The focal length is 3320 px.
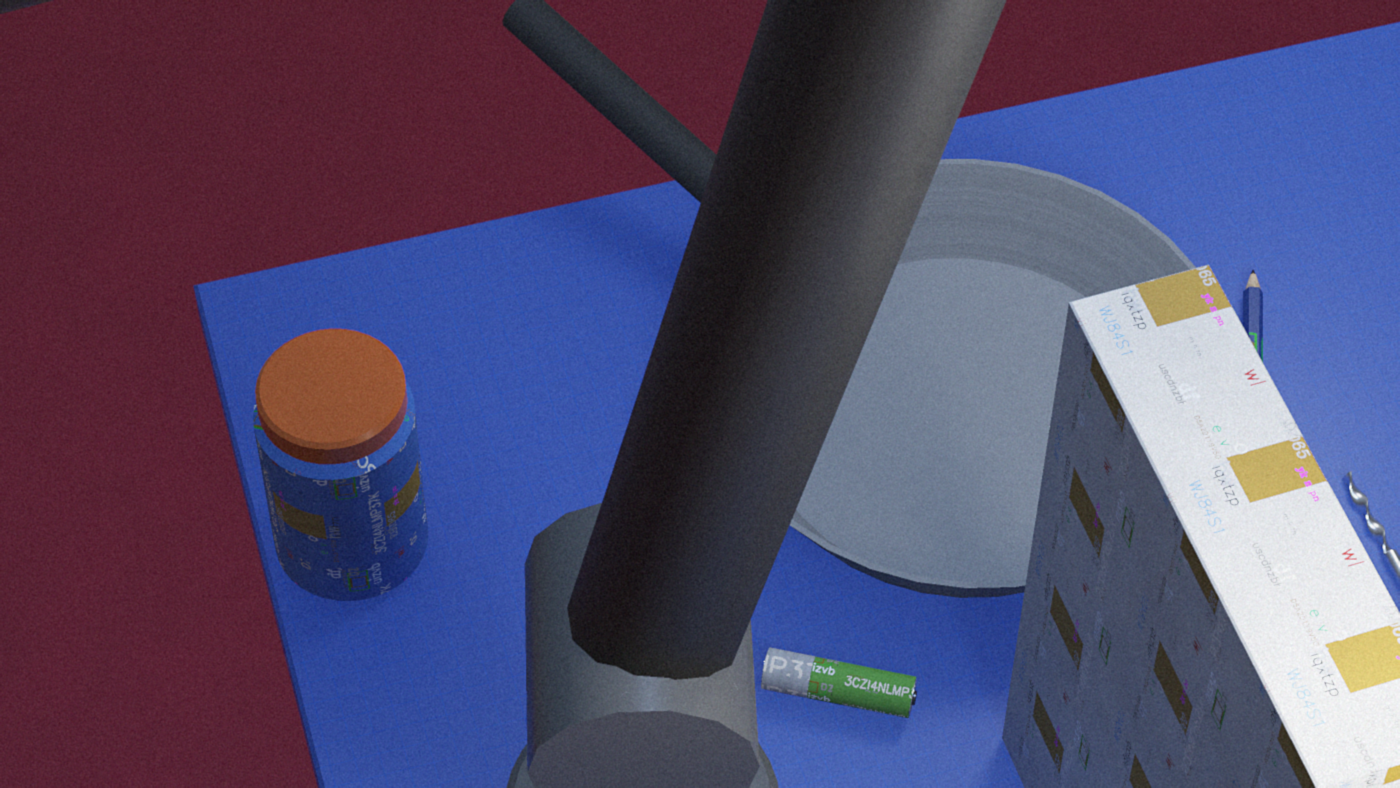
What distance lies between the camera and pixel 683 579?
1.172 m

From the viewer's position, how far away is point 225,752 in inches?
88.36

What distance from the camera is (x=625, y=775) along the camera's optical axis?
125.2 cm

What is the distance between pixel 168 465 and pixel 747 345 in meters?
1.378

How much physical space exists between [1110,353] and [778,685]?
1.037ft

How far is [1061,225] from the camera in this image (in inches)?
61.28

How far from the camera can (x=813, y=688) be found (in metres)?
1.422

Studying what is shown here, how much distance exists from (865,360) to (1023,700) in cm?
22.5

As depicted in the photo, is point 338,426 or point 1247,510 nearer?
point 1247,510

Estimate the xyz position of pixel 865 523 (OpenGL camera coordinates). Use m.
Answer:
(0.074, -0.058, -1.484)

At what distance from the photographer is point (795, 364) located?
1.070 meters

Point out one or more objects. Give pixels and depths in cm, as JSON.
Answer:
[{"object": "jar", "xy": [341, 464], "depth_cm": 138.0}]

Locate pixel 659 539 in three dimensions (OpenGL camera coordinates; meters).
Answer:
(-0.014, -0.051, -1.160)

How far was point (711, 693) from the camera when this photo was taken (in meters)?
1.228

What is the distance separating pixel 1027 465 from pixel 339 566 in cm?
31.5

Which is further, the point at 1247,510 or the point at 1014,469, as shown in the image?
the point at 1014,469

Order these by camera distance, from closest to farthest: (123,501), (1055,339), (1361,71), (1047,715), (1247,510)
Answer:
(1247,510)
(1047,715)
(1055,339)
(1361,71)
(123,501)

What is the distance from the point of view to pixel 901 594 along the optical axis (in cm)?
146.7
